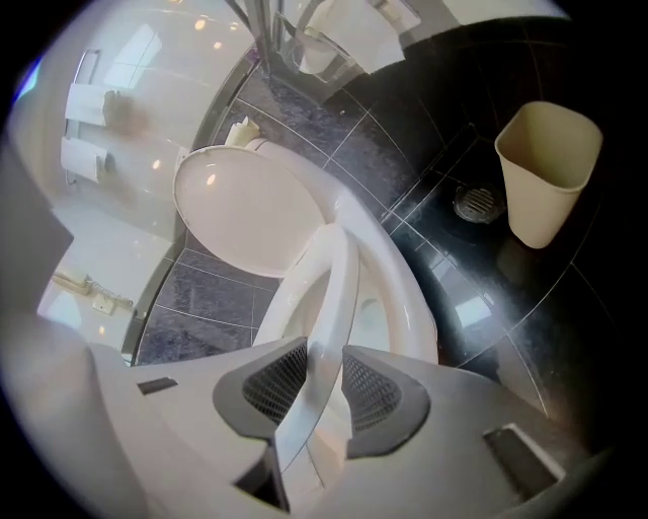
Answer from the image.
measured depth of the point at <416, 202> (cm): 62
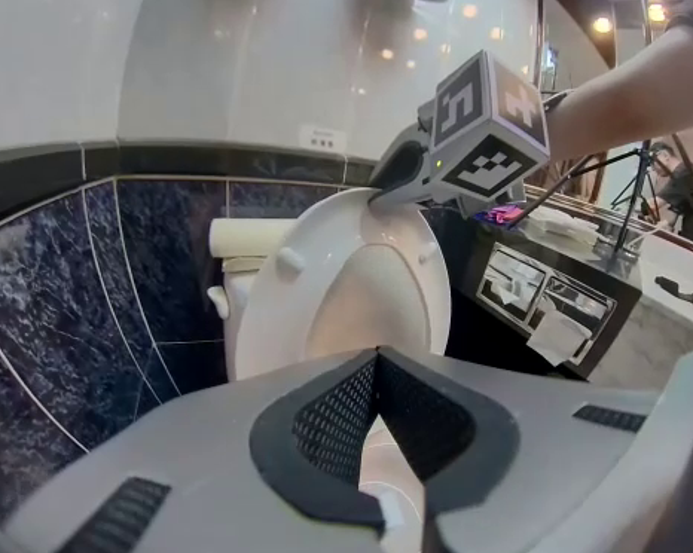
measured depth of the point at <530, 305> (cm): 42
